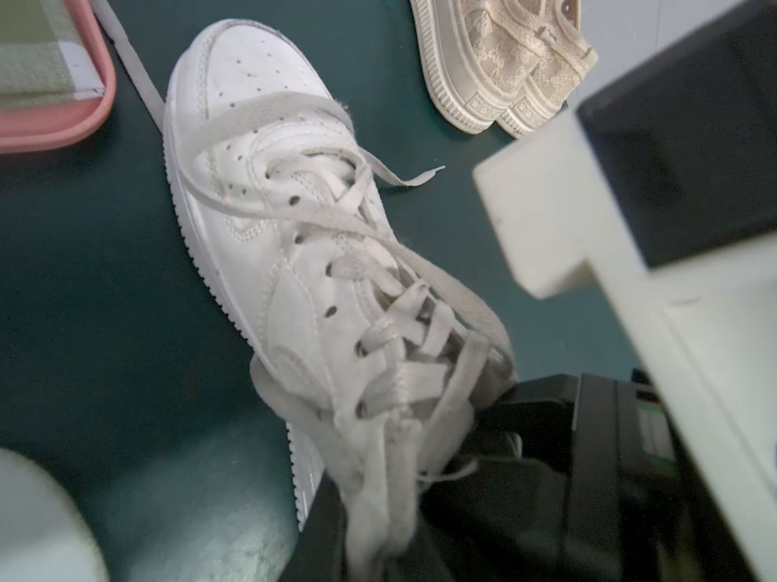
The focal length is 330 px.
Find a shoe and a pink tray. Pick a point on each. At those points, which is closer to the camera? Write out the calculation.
Shoe: pixel (482, 49), depth ≈ 23.5 cm
Pink tray: pixel (39, 128), depth ≈ 11.9 cm
Compare the depths: 11.9 < 23.5
Closer: pink tray
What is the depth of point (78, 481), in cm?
11.5
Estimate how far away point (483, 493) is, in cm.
8.9
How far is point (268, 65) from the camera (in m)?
0.14
